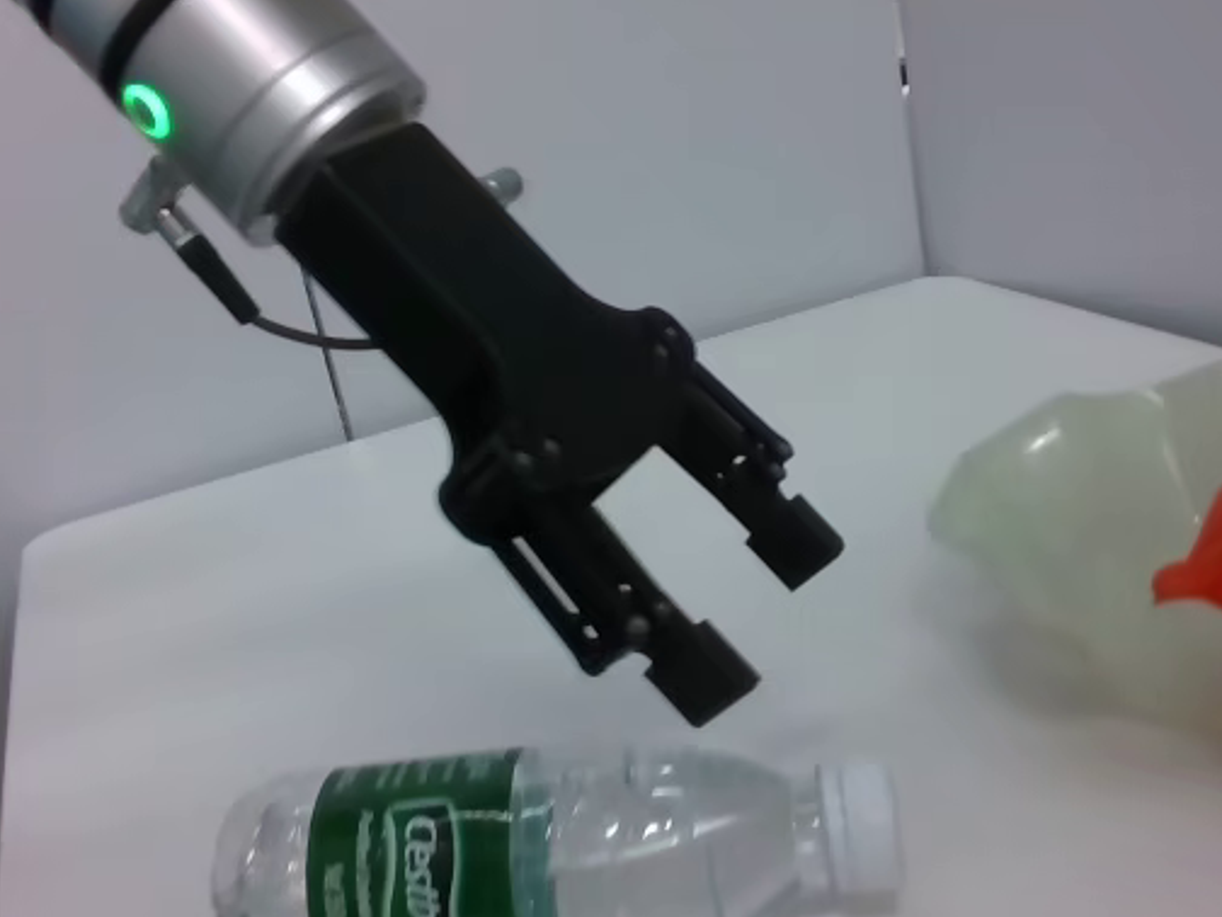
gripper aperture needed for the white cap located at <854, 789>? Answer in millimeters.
19 millimeters.

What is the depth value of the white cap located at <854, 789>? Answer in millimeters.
400 millimeters.

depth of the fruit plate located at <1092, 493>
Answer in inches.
21.7 inches.

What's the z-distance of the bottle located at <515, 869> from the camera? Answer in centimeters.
35.9 centimeters.

